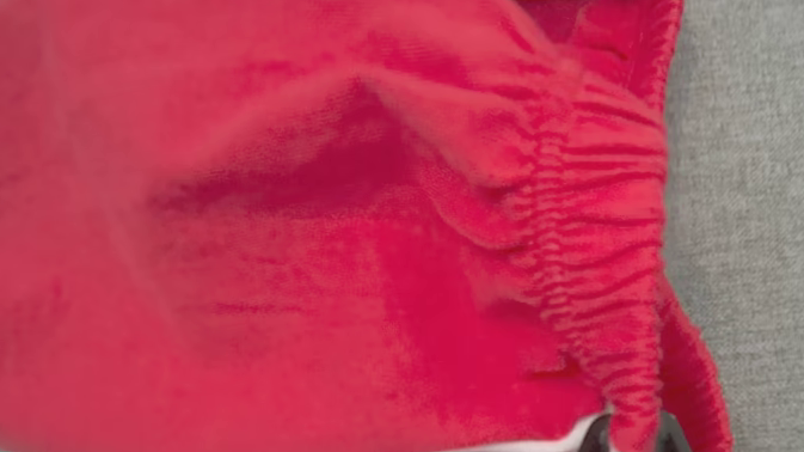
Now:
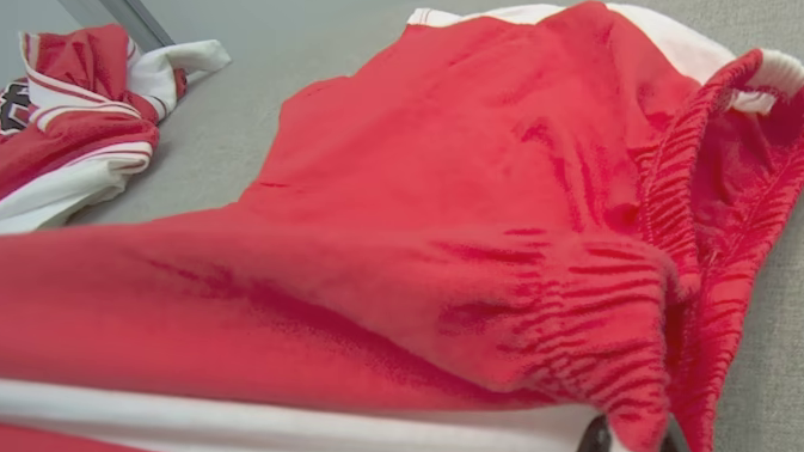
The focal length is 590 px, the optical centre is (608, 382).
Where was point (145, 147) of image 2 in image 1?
out of view
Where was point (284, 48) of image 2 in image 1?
out of view
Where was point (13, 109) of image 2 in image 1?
out of view
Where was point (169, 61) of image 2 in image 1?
out of view
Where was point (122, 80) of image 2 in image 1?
out of view
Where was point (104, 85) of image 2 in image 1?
out of view
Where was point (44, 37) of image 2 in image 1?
out of view
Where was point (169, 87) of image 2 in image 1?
out of view
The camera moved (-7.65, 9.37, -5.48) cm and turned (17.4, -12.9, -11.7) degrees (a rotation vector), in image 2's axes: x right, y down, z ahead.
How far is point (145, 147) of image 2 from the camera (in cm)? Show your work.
Same point in image 1: out of view, so can't triangulate
Depth by eye ≈ 38.9 cm
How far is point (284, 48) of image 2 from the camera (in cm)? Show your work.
Same point in image 1: out of view, so can't triangulate
Depth by eye ≈ 47.8 cm
